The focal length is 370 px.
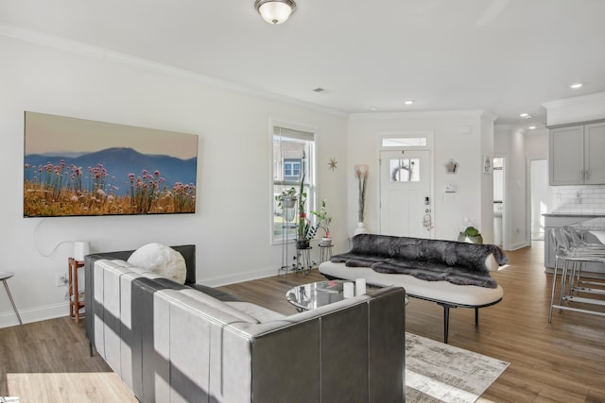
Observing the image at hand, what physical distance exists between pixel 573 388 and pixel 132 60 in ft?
15.6

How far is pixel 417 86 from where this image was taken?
5.04 metres

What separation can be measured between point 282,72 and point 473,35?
2.10m

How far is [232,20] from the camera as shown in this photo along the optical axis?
3.14 metres

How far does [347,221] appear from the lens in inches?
268

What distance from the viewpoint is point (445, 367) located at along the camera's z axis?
2531mm

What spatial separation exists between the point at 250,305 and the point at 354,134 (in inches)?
191

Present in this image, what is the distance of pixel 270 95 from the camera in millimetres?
5355

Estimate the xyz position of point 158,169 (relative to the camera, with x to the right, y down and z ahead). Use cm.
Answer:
(-162, -36, 411)

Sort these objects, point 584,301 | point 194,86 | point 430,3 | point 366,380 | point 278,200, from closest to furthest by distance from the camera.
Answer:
point 366,380
point 430,3
point 584,301
point 194,86
point 278,200

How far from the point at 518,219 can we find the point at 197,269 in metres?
7.14

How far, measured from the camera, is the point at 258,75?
15.0 feet

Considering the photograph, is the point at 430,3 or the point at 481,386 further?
the point at 430,3

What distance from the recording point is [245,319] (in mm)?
1366

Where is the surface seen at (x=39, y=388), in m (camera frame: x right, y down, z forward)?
(-1.63, 1.16, 2.26)

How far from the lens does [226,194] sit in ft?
16.1

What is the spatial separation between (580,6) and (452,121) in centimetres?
369

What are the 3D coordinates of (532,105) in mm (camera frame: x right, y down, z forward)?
(3851, -1613, 6125)

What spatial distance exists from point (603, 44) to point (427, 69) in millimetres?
1680

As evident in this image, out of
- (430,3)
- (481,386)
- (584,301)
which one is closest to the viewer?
(481,386)

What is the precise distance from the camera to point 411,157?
21.9ft

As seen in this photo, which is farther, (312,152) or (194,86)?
(312,152)

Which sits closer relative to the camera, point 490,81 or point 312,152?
point 490,81
